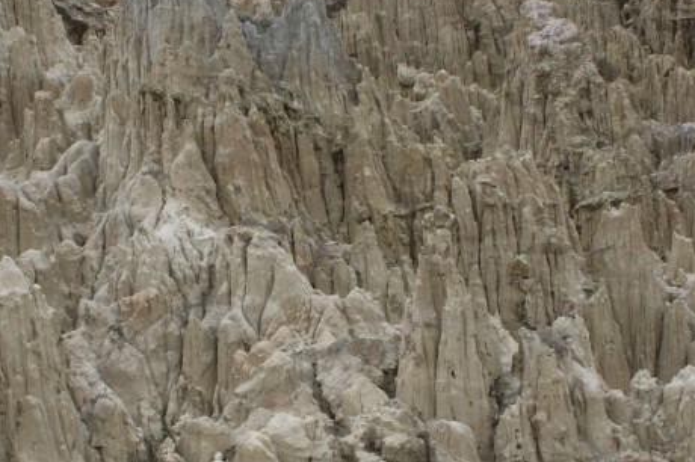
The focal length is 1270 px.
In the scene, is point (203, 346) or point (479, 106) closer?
point (203, 346)

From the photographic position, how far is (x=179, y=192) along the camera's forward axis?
36029 millimetres

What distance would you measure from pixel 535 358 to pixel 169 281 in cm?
992

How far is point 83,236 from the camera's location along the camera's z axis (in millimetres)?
36129

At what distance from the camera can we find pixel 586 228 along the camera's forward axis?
146ft

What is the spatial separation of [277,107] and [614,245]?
11324 mm

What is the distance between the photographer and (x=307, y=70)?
137 feet

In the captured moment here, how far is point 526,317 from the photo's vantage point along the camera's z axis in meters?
36.6

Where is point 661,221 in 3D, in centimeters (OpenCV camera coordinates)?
(1192, -37, 4915)

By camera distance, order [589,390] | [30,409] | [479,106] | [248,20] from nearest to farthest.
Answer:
[30,409] < [589,390] < [248,20] < [479,106]

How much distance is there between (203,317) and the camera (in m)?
33.3

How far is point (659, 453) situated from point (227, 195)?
13.9 meters

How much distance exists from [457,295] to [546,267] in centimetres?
552

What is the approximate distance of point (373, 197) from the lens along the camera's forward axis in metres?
39.2

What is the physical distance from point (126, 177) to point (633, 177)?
21.6 m

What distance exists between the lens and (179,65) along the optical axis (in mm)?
38649

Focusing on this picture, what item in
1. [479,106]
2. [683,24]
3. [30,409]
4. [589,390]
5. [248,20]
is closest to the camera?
[30,409]

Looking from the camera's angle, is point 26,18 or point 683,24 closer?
point 26,18

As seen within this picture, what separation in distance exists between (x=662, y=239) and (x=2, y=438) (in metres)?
28.5

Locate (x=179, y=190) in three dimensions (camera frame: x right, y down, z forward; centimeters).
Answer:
(-480, -114, 3606)

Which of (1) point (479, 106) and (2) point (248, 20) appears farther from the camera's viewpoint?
(1) point (479, 106)

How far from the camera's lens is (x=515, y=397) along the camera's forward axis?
110 ft

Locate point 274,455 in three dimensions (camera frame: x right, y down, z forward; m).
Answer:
(-1.72, 5.24, 29.61)
